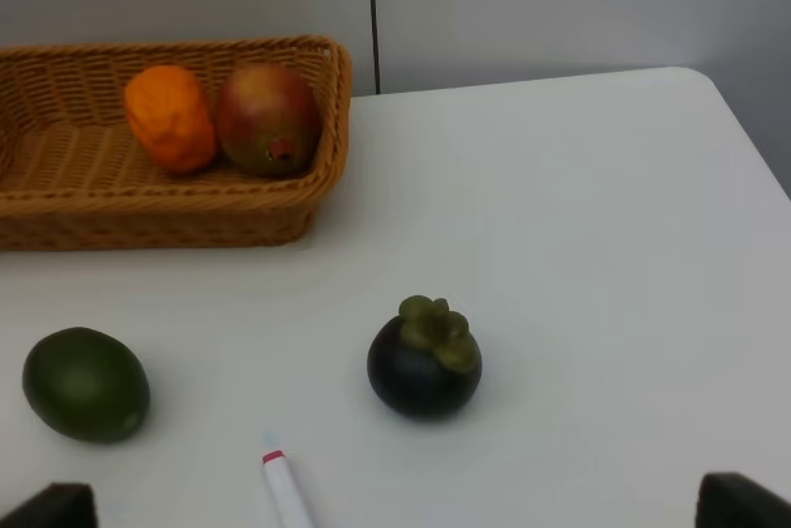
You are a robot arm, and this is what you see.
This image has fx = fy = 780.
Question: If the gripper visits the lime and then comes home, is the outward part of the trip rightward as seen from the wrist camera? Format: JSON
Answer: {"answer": "no"}

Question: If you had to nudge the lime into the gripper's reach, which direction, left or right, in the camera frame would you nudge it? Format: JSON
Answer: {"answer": "right"}

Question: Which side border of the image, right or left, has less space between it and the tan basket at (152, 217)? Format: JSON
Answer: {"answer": "left"}

